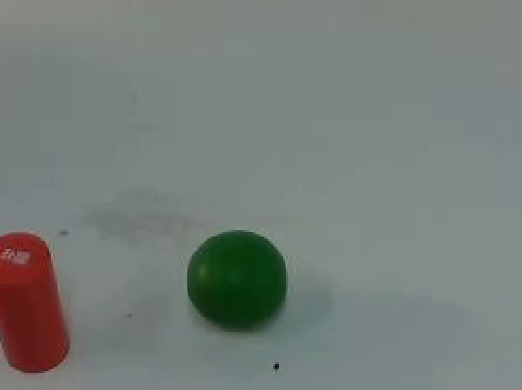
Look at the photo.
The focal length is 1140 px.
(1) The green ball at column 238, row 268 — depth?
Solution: Roughly 481 millimetres
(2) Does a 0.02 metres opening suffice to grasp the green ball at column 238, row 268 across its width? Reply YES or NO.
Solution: NO
